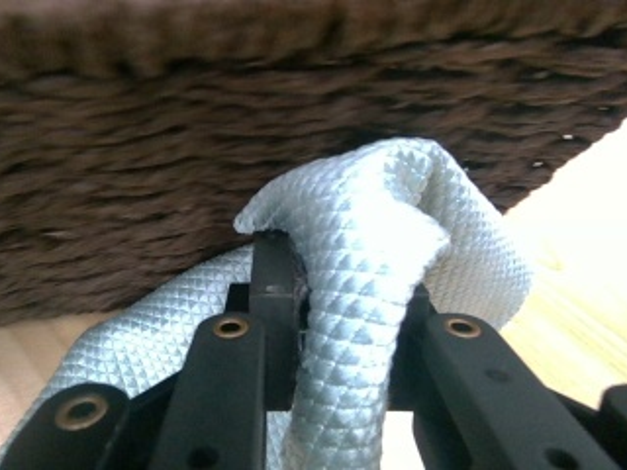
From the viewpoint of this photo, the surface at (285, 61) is 6.4 cm away.
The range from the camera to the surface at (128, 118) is 6.5 cm.
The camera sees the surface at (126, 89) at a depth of 5.9 cm.
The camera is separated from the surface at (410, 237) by 7.5 cm.
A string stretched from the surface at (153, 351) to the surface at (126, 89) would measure 6.1 cm.
